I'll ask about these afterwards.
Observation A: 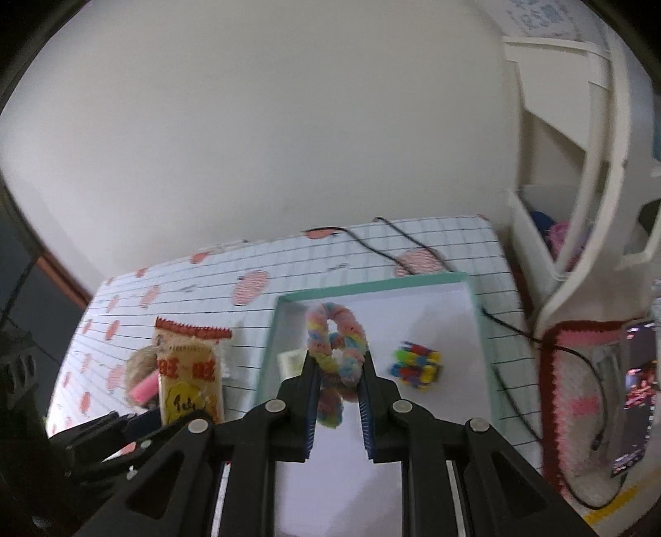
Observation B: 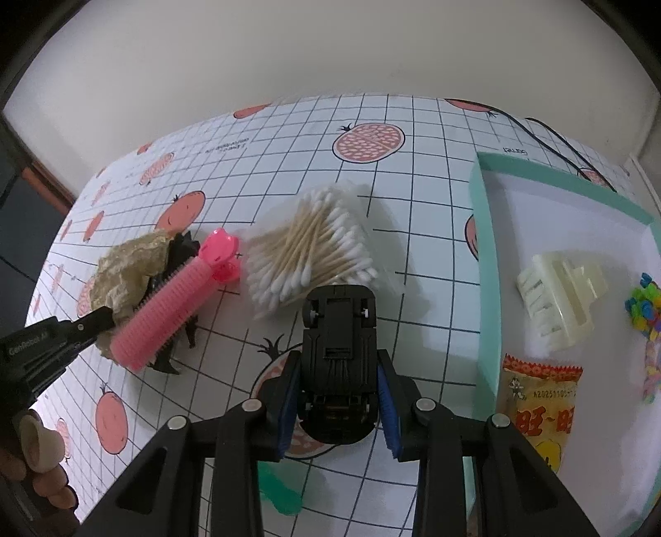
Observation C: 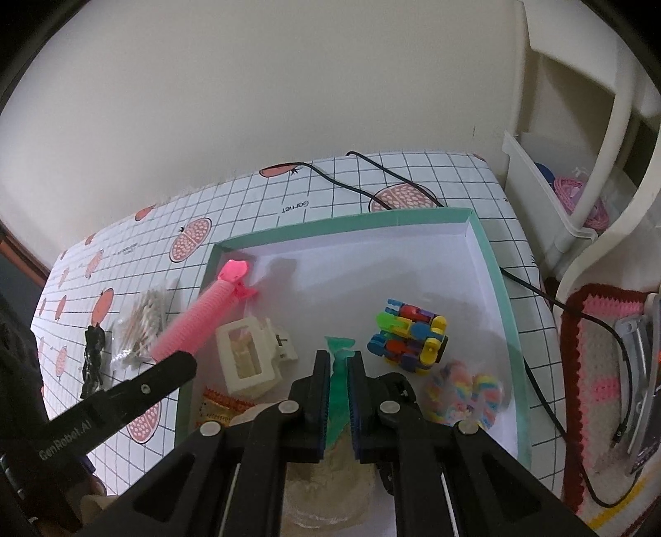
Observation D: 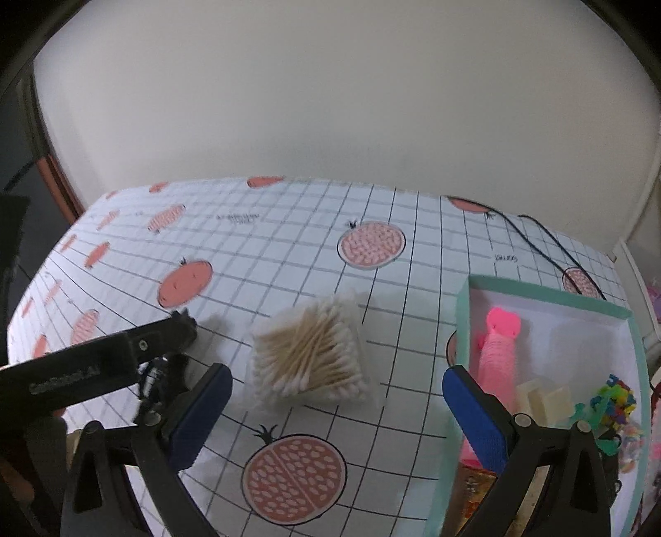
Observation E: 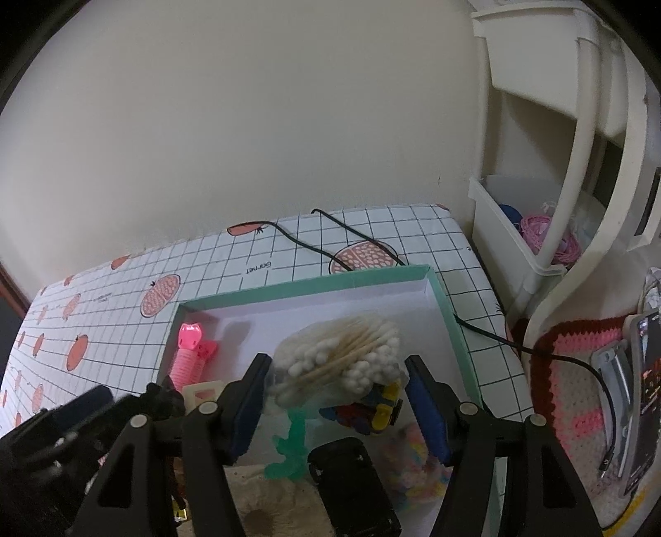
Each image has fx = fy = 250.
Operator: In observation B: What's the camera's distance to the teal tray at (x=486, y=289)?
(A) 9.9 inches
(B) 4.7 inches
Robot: (B)
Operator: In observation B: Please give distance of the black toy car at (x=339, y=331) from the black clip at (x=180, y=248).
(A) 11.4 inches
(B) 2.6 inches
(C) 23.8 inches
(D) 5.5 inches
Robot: (D)
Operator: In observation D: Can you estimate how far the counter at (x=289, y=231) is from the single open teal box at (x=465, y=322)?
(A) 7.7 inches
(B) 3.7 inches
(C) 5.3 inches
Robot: (A)
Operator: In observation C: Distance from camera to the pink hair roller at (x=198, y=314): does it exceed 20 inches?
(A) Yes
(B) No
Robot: (B)
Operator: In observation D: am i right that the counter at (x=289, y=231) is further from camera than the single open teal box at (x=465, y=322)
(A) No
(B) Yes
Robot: (B)
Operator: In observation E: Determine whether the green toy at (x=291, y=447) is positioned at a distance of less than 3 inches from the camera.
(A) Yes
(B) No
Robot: (B)
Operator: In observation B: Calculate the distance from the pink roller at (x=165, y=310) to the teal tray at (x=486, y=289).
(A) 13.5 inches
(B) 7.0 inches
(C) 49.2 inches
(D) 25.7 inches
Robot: (B)
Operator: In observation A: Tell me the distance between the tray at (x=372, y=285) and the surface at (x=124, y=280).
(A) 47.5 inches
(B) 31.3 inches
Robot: (B)
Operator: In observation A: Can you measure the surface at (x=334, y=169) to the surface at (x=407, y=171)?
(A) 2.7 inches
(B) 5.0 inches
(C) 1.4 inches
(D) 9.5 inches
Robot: (B)
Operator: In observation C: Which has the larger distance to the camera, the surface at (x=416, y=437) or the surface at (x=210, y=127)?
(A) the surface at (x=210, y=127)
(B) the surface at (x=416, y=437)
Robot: (A)
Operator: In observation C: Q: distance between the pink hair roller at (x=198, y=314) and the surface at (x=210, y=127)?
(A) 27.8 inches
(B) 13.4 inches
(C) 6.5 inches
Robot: (B)
